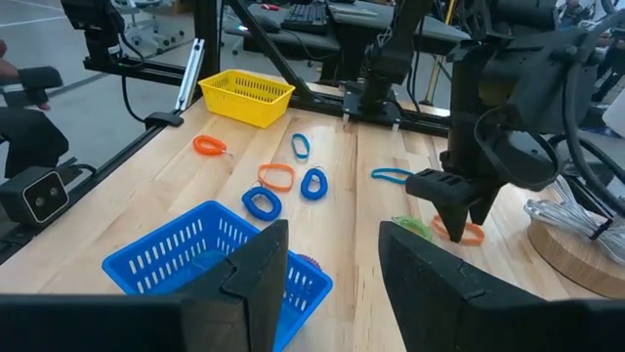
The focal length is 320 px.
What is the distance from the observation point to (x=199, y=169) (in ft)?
1.503

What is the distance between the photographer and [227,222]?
1.039 feet

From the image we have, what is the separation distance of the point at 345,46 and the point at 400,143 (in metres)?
0.458

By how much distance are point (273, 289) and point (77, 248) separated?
33.4cm

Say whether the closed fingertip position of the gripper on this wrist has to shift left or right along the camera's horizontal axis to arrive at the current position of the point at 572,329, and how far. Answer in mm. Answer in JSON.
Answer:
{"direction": "right", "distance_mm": 21}

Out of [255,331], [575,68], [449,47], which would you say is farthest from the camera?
[449,47]

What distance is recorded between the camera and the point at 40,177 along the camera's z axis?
321 millimetres

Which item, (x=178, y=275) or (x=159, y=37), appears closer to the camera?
(x=178, y=275)

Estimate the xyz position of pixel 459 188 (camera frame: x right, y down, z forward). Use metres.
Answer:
(0.143, 0.011, 0.302)

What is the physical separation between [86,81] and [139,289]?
2.990 m

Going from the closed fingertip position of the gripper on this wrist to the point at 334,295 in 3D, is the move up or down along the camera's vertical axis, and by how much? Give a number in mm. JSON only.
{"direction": "down", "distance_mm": 101}

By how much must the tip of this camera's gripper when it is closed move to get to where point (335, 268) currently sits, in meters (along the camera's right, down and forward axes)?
(0.017, 0.082, 0.240)

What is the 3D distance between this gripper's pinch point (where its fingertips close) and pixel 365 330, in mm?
225

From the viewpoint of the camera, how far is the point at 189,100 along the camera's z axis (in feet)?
2.031

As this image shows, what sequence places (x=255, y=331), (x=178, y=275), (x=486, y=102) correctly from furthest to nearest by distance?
1. (x=178, y=275)
2. (x=486, y=102)
3. (x=255, y=331)

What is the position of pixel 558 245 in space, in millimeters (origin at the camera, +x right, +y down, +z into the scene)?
(311, 86, 393)

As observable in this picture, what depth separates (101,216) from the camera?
0.359m

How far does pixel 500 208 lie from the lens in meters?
0.490

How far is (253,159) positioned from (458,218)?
30.4 centimetres

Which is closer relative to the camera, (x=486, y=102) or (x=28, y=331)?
(x=28, y=331)

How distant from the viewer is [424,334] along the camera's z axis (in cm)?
7.4

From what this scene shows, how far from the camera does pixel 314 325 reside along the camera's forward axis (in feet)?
0.954

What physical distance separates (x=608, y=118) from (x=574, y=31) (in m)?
0.183

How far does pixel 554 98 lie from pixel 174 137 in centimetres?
49.8

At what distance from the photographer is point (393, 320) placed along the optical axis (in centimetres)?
30.6

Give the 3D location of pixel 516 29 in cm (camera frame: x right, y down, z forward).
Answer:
(18.7, -13.4, 28.4)
